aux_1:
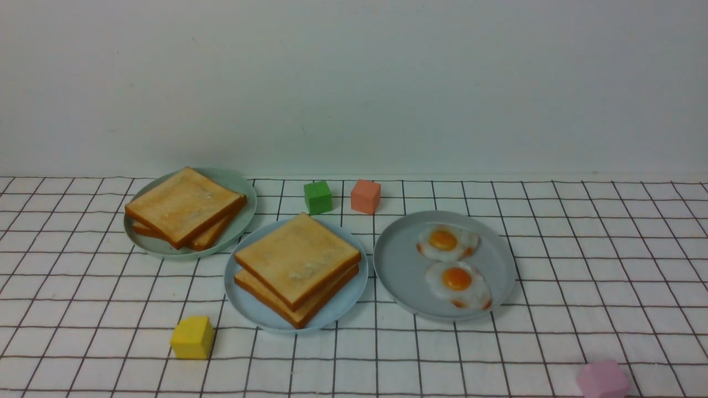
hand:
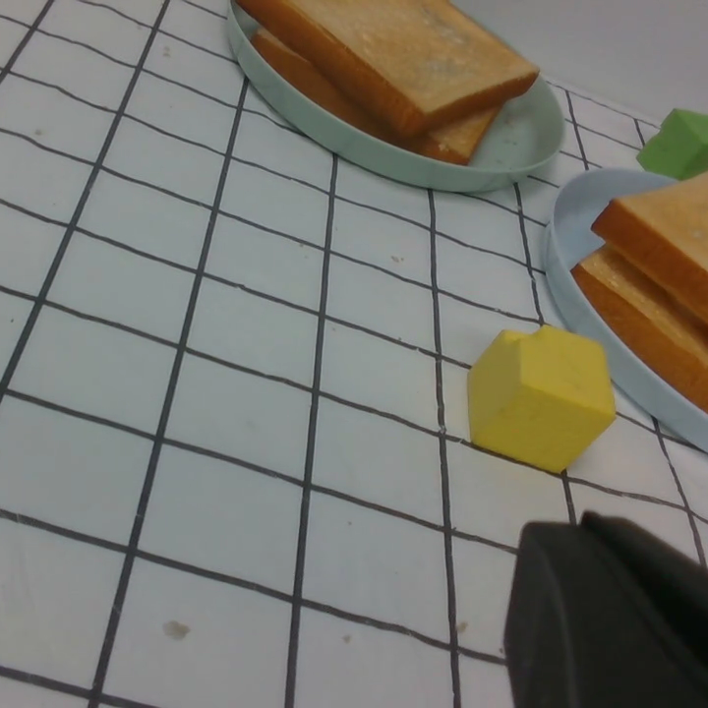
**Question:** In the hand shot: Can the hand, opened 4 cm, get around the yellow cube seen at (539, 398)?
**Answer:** No.

